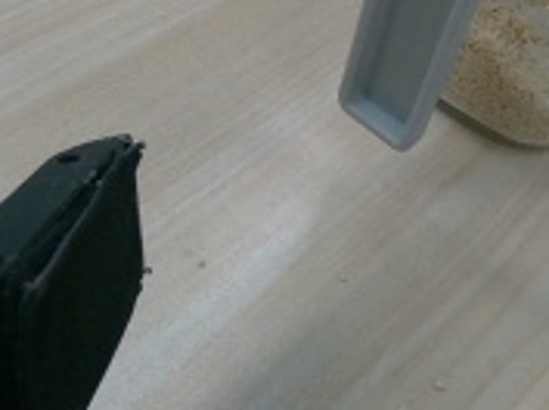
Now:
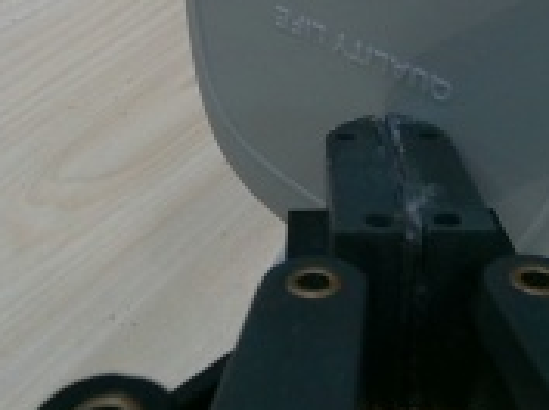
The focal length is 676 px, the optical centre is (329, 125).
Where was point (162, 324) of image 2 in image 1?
[220, 33]
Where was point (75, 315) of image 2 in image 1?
[125, 11]
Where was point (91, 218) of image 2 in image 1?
out of view
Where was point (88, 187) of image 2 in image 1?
out of view
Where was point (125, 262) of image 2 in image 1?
out of view
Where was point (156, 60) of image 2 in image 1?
out of view
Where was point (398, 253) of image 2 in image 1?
on the gripper
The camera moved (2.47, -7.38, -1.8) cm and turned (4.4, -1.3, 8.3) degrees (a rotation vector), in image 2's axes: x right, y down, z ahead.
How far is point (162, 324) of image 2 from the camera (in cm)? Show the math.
In image 1: (220, 33)
Lens distortion: small
Corrected for the turn = (220, 33) rotated by (-4.4, 1.3, -8.3) degrees = (228, 101)
Disparity in y = 101 - 324 = -223 px
Pixels from centre = 101 - 125 = -24 px
Depth = (focal length × move down - pixels from centre × move ahead) / disparity = (676 × (-7.38) - (-24) × (-1.8)) / (-223) = (-4988.88 - 43.2) / (-223) = -5032.08 / (-223) = 22.6 cm
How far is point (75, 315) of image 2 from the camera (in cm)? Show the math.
In image 1: (125, 11)
Lens distortion: small
Corrected for the turn = (125, 11) rotated by (-4.4, 1.3, -8.3) degrees = (133, 93)
Disparity in y = 93 - 315 = -222 px
Pixels from centre = 93 - 125 = -32 px
Depth = (focal length × move down - pixels from centre × move ahead) / disparity = (676 × (-7.38) - (-32) × (-1.8)) / (-222) = (-4988.88 - 57.6) / (-222) = -5046.48 / (-222) = 22.7 cm
